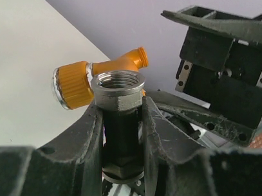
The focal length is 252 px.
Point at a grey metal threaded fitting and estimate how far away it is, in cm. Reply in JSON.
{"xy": [118, 89], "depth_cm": 11.6}
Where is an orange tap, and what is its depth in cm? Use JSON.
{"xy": [75, 85], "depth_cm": 20.2}
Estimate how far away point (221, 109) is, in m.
0.260
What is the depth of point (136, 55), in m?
0.229
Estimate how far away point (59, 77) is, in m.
0.202
